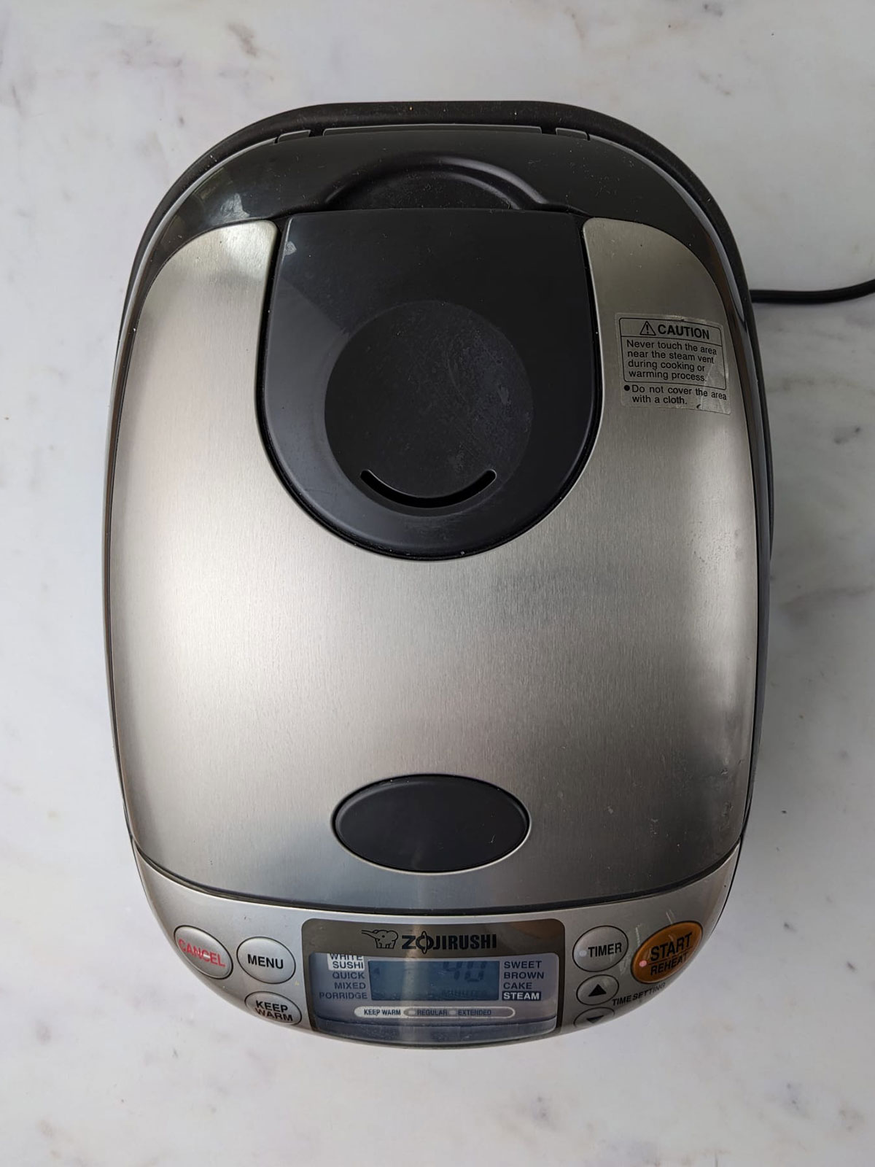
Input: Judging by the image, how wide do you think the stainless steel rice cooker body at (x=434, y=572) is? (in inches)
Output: 7.6 inches.
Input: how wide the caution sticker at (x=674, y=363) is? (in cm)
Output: 3.6 centimeters.
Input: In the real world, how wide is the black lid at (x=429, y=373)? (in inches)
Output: 3.8 inches.
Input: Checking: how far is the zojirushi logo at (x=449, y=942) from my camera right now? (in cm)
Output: 38.4 centimeters.
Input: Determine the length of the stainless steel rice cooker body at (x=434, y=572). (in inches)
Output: 10.7 inches.
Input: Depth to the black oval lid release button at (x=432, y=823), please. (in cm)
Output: 37.4 centimeters.
